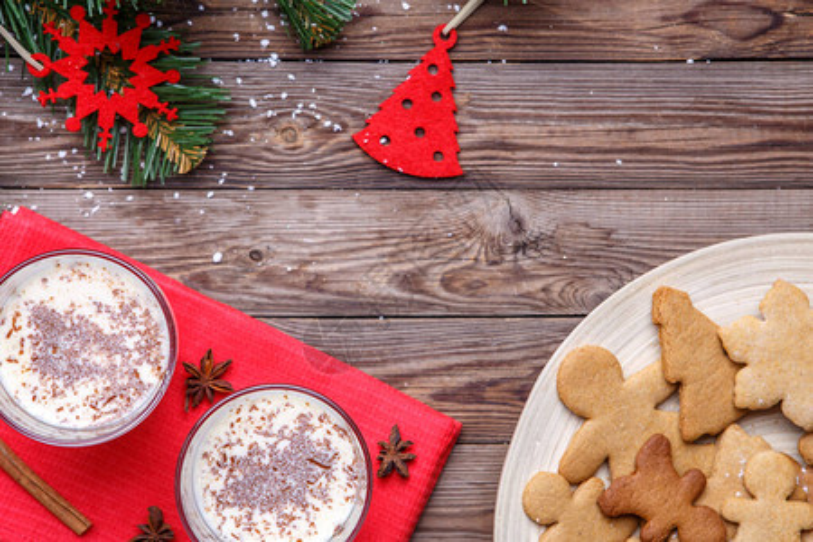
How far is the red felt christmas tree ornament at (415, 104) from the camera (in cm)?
73.7
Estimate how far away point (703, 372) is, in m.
0.712
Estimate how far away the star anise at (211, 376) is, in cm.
71.4
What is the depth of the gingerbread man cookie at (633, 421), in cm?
71.1
